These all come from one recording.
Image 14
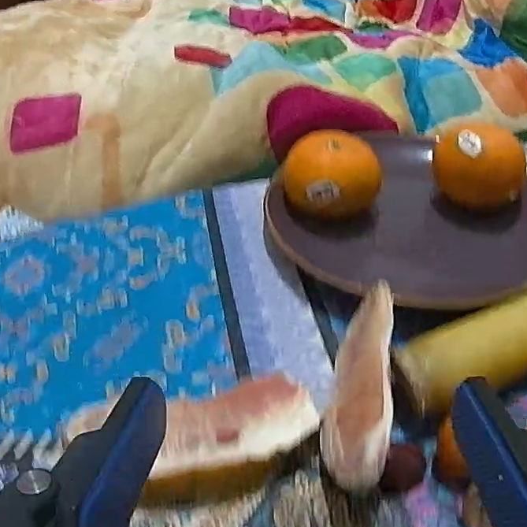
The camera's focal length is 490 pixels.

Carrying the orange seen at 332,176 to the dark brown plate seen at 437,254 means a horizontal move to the right in the frame.
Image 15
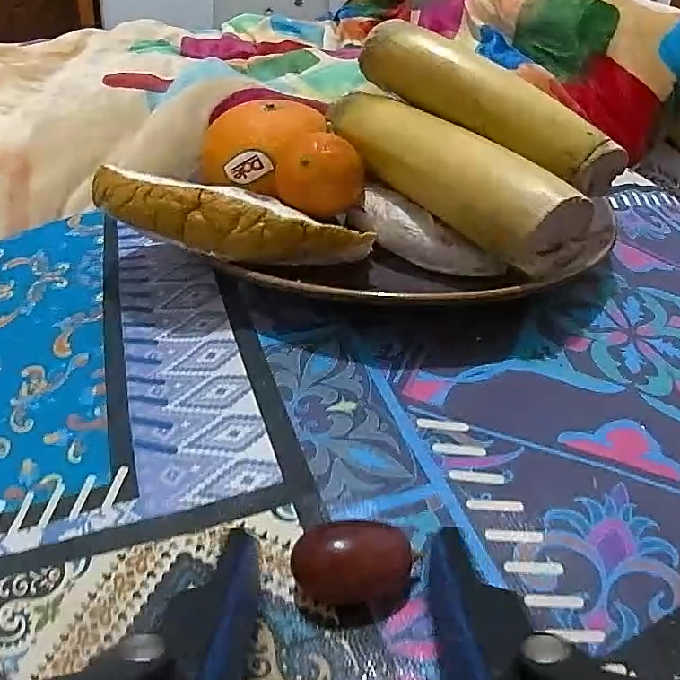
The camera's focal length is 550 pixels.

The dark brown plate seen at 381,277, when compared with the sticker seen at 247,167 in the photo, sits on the right.
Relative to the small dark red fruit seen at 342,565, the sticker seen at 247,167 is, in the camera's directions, 3.9 cm to the left, 12.7 cm up and 9.2 cm forward.
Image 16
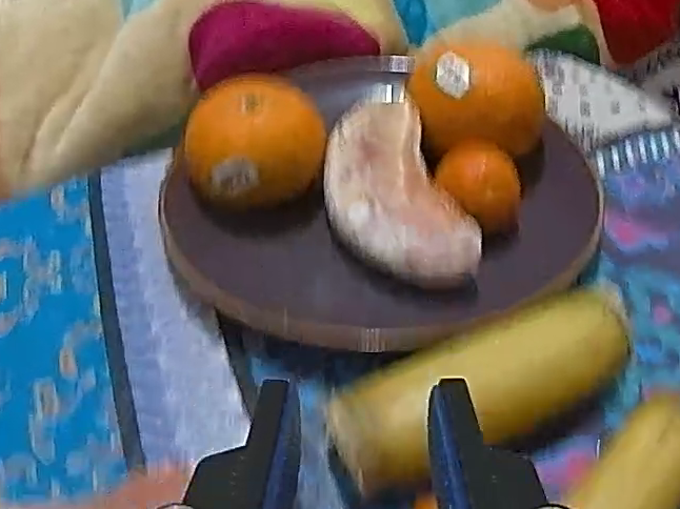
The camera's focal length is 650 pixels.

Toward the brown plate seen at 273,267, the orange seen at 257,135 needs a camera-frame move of 0.7 cm to the right, 5.3 cm down and 0.2 cm forward.
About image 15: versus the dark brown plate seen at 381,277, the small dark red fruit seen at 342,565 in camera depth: closer
